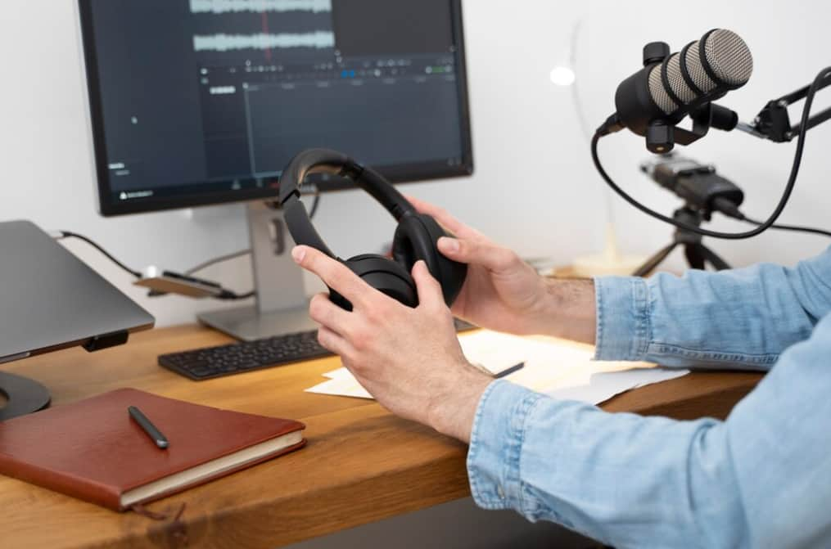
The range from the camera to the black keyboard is one hundred fifty-nine centimetres.
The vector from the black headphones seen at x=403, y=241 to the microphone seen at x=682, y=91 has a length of thirty centimetres.
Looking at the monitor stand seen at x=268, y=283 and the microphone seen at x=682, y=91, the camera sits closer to the microphone.
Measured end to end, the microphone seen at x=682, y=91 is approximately sixteen centimetres.
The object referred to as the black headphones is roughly twenty centimetres long.
